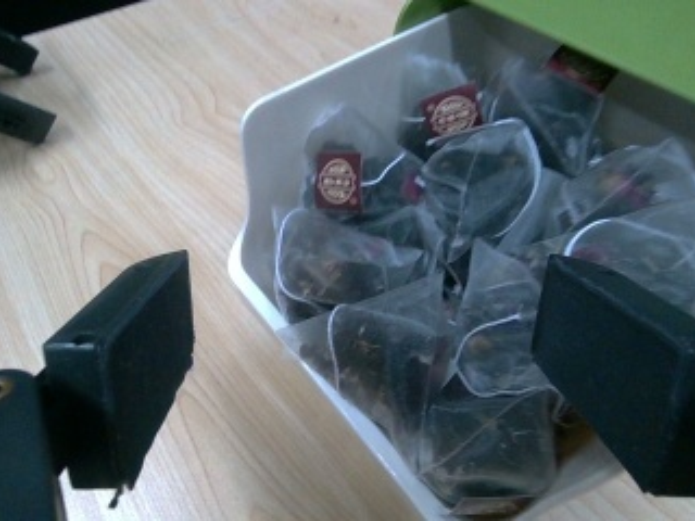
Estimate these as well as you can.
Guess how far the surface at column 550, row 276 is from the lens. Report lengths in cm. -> 9.5
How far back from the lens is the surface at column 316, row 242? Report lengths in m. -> 0.150
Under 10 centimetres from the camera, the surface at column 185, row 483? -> No.
